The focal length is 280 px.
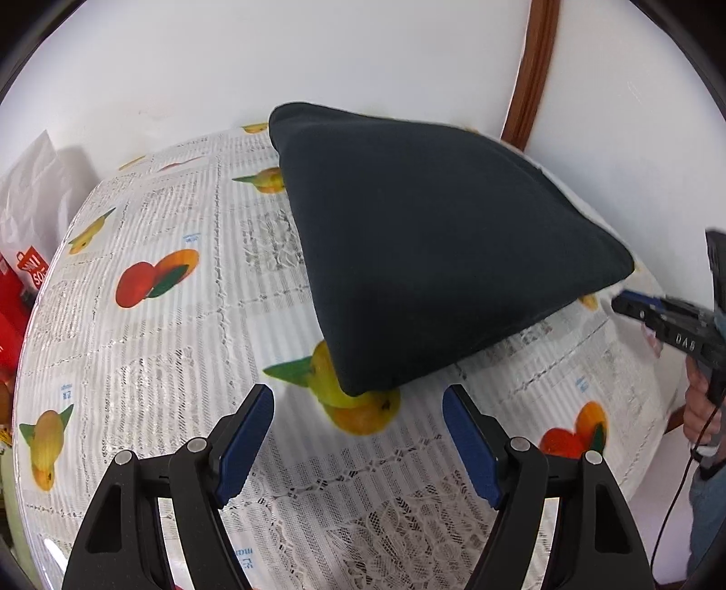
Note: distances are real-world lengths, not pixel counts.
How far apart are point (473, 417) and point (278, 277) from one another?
0.15 m

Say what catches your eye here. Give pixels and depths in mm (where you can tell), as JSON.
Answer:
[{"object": "dark cloth", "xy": [436, 254]}, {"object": "table", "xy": [173, 354], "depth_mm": 147}]

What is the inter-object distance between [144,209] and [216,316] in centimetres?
22.0

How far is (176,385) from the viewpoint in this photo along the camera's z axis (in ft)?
0.45

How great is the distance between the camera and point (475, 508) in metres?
0.11

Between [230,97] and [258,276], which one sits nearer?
[258,276]

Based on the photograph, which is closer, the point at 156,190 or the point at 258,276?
the point at 258,276

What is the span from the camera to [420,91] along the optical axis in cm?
50.3

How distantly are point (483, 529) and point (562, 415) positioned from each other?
3.71 inches

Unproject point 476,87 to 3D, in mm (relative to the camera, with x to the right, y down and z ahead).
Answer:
(313, -596, 516)

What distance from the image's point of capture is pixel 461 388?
10.4 cm

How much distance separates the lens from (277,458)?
0.12 m

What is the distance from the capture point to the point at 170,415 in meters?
0.12

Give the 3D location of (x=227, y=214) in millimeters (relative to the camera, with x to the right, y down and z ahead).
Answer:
(-124, -92, 234)

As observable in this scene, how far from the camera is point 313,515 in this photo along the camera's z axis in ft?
0.34

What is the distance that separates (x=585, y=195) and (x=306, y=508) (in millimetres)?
776

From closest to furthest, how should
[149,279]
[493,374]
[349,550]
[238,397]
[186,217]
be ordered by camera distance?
[349,550], [238,397], [493,374], [149,279], [186,217]

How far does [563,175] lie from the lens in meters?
0.51
